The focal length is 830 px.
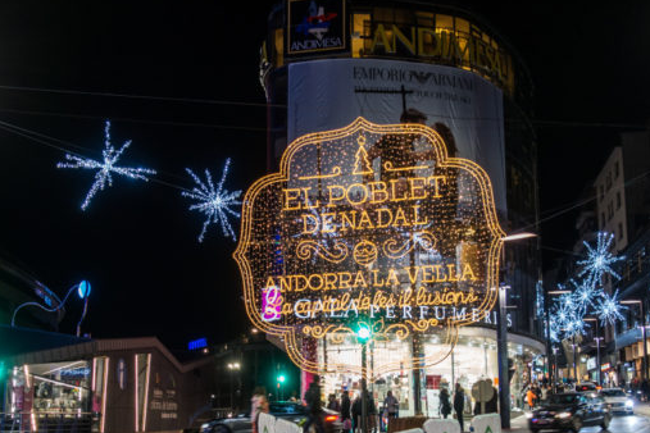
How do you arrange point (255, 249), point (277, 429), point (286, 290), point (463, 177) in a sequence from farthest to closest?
point (463, 177) → point (255, 249) → point (286, 290) → point (277, 429)

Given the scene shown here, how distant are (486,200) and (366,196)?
4781 millimetres

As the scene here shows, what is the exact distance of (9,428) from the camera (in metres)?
33.7

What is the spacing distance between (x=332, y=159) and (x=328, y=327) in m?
14.9

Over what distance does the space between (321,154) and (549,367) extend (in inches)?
1117

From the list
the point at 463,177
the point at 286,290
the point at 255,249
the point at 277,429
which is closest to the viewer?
the point at 277,429

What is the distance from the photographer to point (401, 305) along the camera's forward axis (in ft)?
93.8

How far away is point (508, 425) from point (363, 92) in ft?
79.3

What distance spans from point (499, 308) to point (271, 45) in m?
28.7

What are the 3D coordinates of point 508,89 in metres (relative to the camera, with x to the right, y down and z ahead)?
(12.53, -8.72, 58.49)

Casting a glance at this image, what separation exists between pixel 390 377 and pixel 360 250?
13612mm

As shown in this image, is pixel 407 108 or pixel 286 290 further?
pixel 407 108

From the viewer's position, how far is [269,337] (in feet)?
149

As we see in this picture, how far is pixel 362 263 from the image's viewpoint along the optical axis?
30167mm

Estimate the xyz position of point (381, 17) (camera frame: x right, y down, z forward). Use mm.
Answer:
(3547, -12642, 53853)

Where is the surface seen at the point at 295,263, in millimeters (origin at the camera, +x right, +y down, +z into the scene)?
(-1258, 1990, 35405)

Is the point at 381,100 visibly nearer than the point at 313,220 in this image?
No

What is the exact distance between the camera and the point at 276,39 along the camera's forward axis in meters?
54.8

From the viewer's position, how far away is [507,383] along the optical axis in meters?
33.1

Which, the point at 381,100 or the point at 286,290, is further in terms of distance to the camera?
the point at 381,100

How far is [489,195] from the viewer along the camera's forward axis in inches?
1228

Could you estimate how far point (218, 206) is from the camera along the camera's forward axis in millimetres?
27453

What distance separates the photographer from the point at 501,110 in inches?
2158
